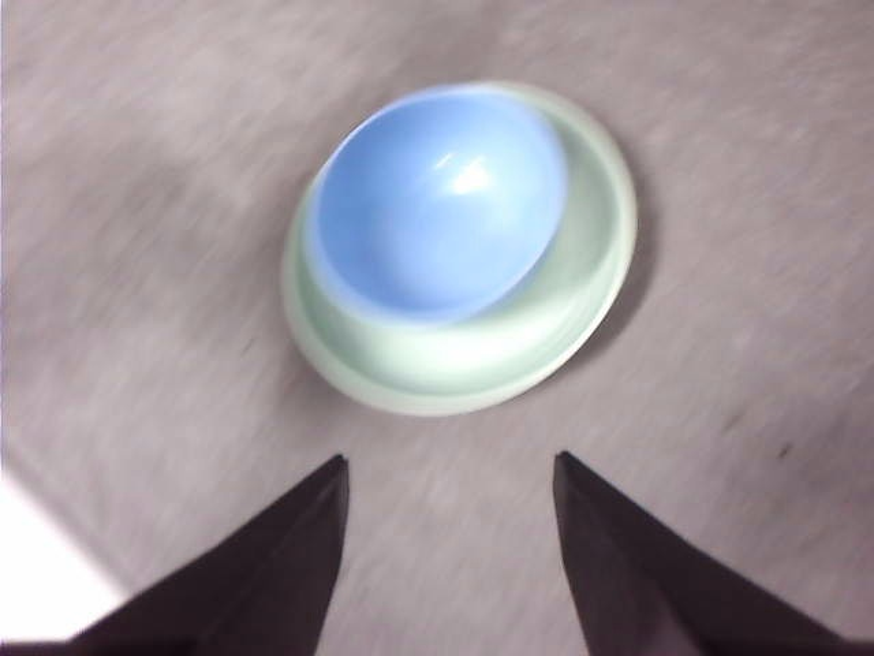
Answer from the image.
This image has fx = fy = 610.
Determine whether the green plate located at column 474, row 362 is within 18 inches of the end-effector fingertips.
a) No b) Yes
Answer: b)
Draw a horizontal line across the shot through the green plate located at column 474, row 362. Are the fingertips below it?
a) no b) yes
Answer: b)
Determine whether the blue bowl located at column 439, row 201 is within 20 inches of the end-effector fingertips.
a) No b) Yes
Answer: b)
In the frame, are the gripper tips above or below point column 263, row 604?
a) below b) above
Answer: b)
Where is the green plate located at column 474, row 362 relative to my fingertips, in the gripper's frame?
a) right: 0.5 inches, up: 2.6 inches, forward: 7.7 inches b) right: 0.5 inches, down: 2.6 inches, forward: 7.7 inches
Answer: b)
